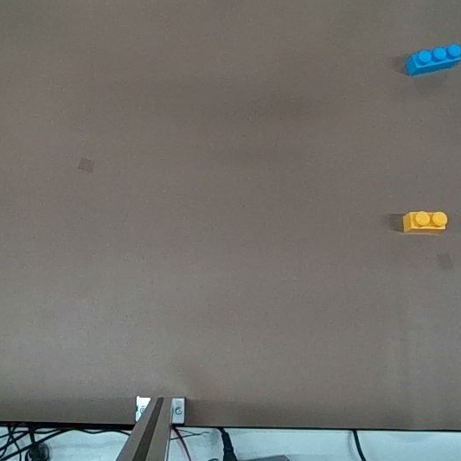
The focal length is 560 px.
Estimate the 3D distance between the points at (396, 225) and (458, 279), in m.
0.143
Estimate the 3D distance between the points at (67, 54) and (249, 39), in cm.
38.7
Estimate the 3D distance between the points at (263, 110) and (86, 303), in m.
0.512
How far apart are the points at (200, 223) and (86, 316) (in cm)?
27.0
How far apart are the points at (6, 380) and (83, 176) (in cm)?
38.7
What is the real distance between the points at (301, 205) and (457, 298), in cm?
32.2
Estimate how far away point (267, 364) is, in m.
0.992
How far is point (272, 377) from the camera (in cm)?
98.6
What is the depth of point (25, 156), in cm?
111.7
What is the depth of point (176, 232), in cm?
106.7
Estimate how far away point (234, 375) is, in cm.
98.4
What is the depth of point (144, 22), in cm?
121.5
